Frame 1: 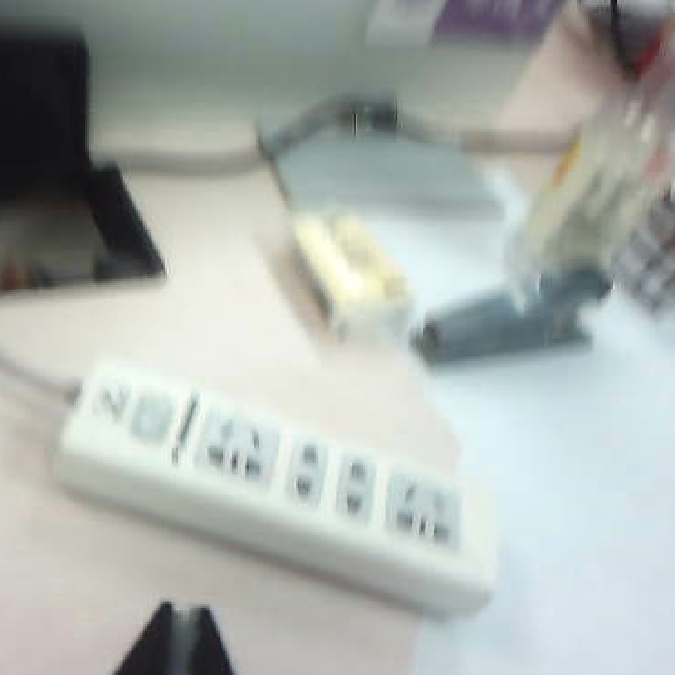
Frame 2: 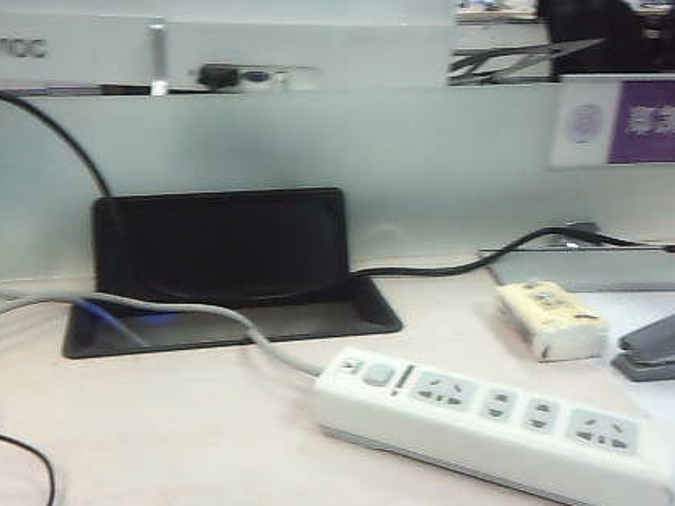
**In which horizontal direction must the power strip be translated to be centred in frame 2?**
left

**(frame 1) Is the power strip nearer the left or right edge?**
left

